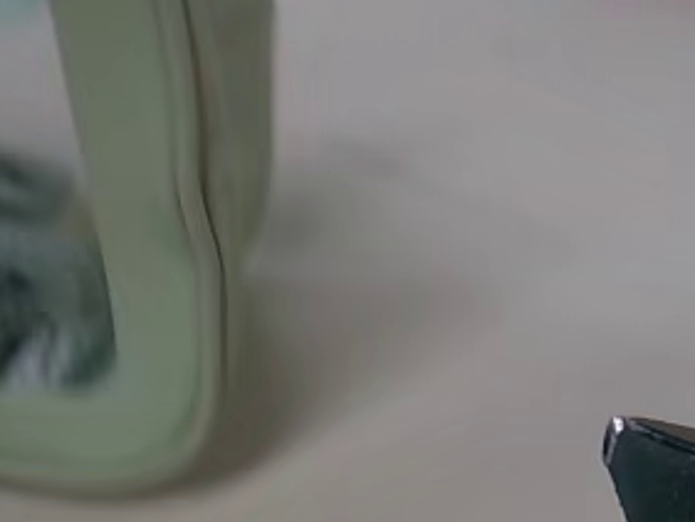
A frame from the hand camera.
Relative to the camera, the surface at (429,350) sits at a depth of 25.1 centimetres.
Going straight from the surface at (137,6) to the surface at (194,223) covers 4.0 centimetres.
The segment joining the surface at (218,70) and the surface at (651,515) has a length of 10.5 centimetres.
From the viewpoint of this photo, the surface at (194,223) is 17.5 centimetres away.
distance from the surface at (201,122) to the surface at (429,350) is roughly 10.6 centimetres
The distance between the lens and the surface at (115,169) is 16.9 centimetres.
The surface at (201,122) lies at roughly 16.7 centimetres from the camera.
